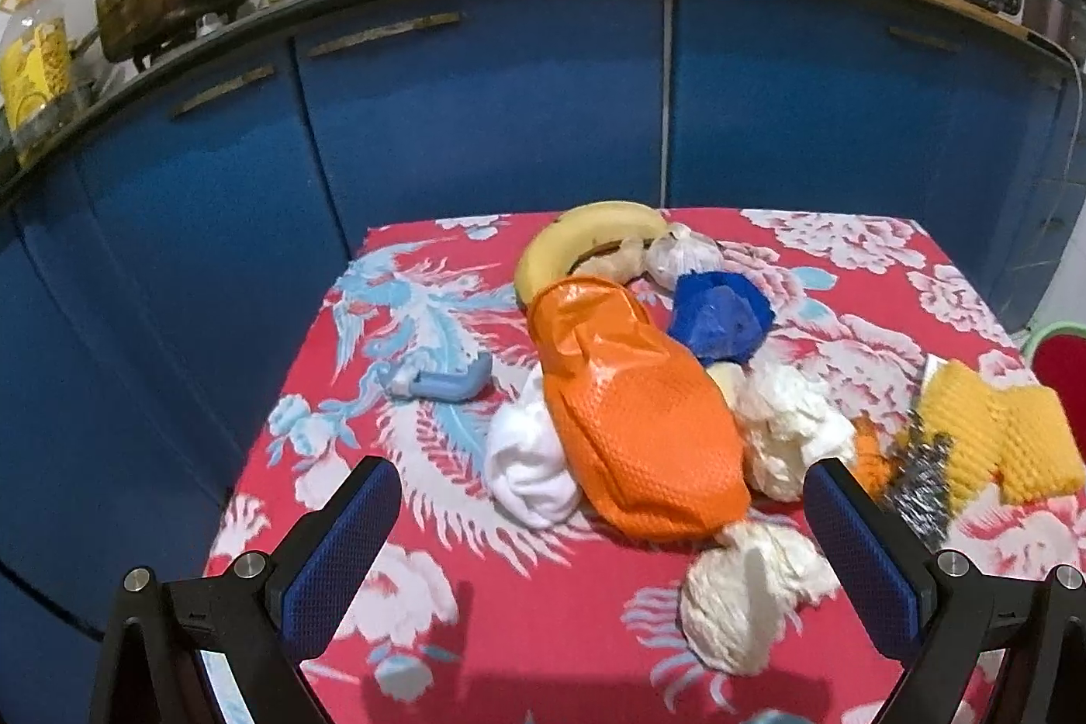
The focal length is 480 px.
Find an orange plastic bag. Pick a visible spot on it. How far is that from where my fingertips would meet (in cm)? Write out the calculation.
Where the fingertips would meet: at (605, 447), depth ~ 13.1 cm
Orange plastic bag: at (645, 423), depth ~ 18.3 cm
Ahead = object depth - fingertip depth = 18.3 - 13.1 = 5.2 cm
Right of the fingertips ~ 1.5 cm
Down from the fingertips ~ 0.4 cm
Straight-line distance = sqrt(ahead**2 + right**2 + down**2) = sqrt(5.2**2 + 1.5**2 + 0.4**2) = 5.4 cm
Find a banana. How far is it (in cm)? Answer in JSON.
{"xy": [579, 230], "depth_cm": 35.9}
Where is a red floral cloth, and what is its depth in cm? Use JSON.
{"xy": [498, 658], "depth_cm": 16.1}
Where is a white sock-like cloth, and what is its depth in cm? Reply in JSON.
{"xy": [528, 476], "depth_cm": 19.7}
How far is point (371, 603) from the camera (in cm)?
17.4
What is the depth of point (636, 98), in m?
0.47
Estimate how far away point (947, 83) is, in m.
0.50
